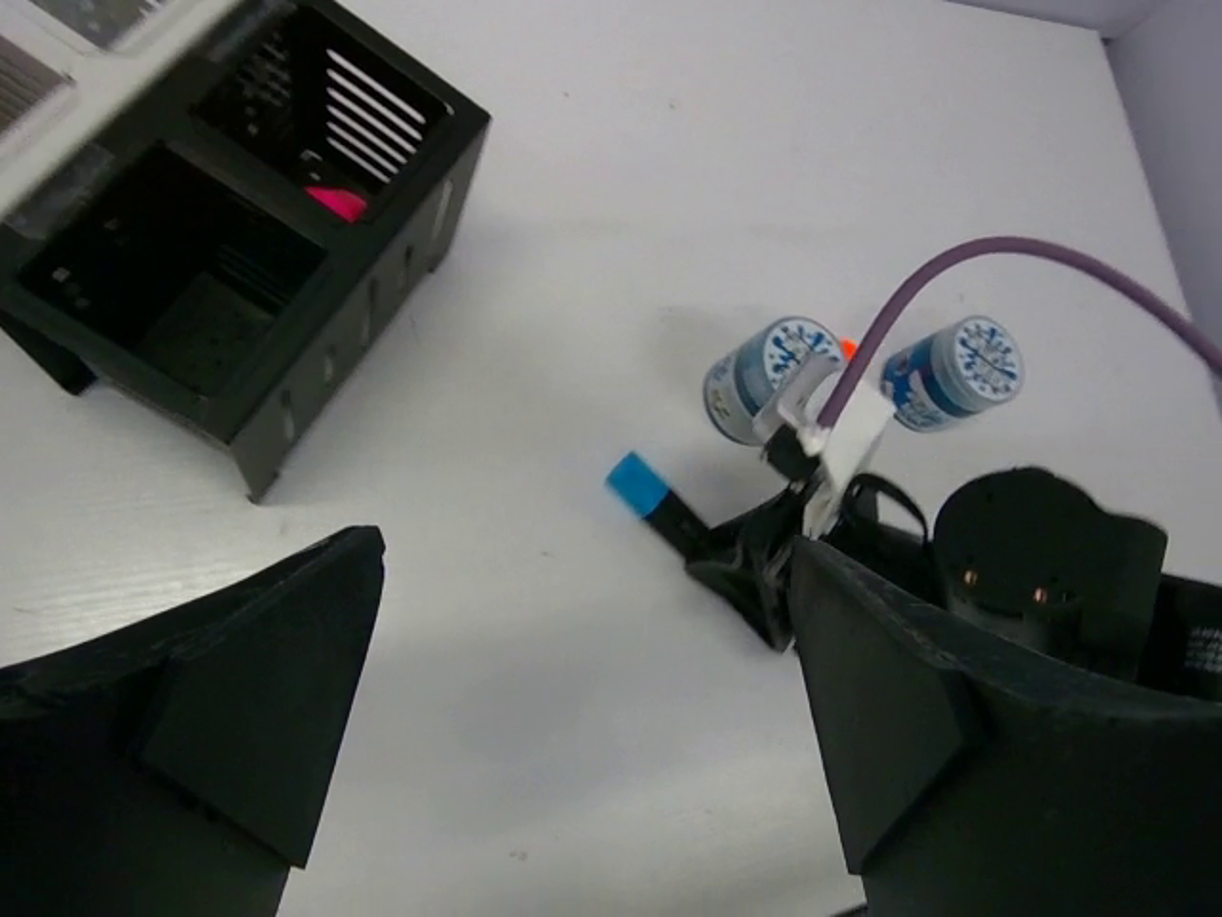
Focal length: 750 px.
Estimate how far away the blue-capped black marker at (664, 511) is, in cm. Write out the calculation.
True size ~ 7.5 cm
Edge pixels: (617, 465), (705, 552)
Apparent size = sqrt((705 - 617)**2 + (552 - 465)**2) = 124 px
Depth = focal length * true size / apparent size = 750 * 7.5 / 124 = 45.4 cm
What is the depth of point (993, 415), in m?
0.589
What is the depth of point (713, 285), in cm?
52.1
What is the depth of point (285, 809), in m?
0.108
